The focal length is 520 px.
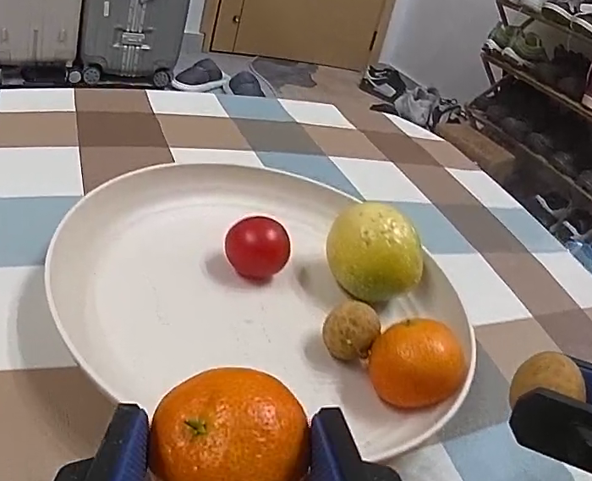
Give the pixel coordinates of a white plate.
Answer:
(140,295)

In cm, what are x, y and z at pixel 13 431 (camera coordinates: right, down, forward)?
(-10.2, 6.9, 16.1)

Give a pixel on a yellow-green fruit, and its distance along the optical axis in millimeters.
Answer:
[375, 251], 252 millimeters

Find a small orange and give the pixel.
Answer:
(417, 363)

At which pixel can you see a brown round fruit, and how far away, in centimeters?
(545,380), 15.0 centimeters

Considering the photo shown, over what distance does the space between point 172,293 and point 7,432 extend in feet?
0.336

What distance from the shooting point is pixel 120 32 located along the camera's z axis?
1645 millimetres

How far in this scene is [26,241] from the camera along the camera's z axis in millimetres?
248

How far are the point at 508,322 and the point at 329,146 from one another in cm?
22.0

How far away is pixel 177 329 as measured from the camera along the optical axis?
0.222m

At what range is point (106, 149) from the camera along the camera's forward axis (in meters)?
0.348

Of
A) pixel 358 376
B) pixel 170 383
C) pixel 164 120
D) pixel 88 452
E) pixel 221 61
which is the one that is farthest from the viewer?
pixel 221 61

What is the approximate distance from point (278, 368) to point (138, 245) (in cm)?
9.8

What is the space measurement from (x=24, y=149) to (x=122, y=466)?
0.298 m

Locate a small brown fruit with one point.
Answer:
(350,329)

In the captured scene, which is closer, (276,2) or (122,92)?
(122,92)

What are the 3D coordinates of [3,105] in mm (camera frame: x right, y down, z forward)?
(-237, -117, 373)

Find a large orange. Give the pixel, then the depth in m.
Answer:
(230, 447), 0.110 m

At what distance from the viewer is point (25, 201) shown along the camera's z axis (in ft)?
0.903

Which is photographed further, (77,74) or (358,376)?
(77,74)

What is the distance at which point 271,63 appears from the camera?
2.533 meters

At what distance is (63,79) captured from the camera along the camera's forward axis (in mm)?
1680

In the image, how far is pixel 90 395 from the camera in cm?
18.5
